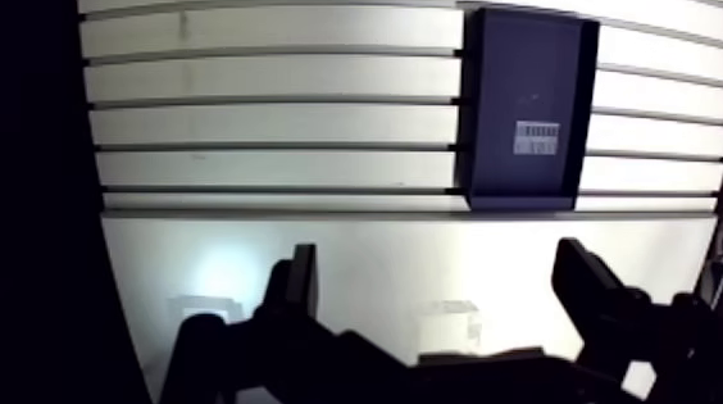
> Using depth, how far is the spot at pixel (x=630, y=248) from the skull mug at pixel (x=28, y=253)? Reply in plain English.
This photo doesn't show any skull mug.
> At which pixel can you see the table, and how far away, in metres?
(x=273, y=117), 0.494 metres
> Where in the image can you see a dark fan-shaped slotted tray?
I can't tell, because I don't see any dark fan-shaped slotted tray.
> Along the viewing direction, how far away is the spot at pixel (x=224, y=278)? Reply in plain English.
It's roughly 0.556 metres from the lens.
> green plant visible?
no
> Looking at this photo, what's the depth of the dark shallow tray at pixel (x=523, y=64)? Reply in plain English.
The camera is 0.471 metres from the dark shallow tray at pixel (x=523, y=64).
